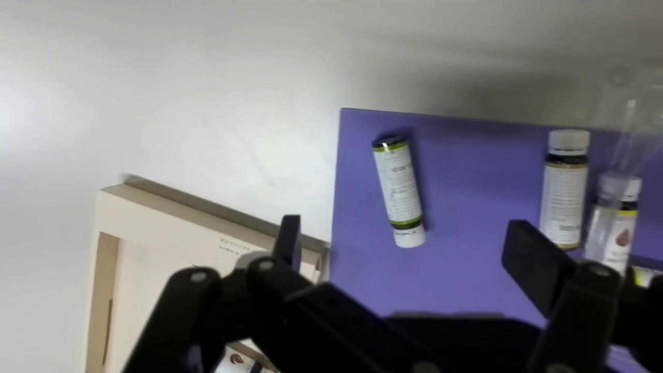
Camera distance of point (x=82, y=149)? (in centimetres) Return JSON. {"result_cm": 32.6}
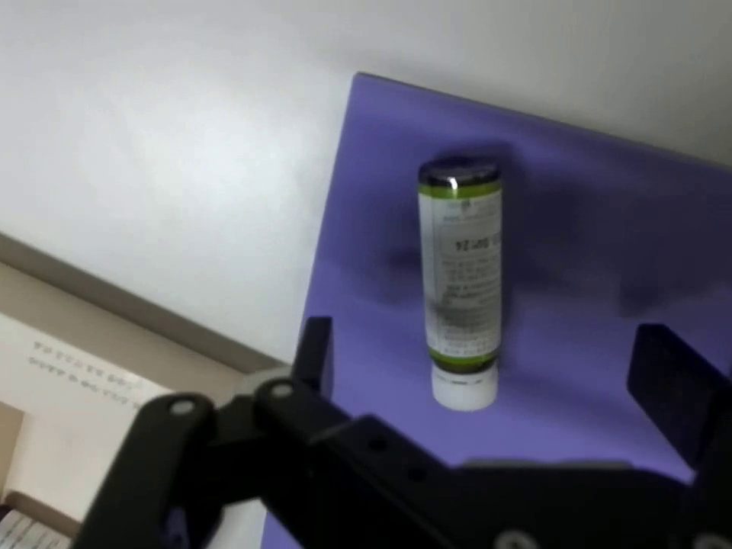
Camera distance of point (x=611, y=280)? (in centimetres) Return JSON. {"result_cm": 18.5}
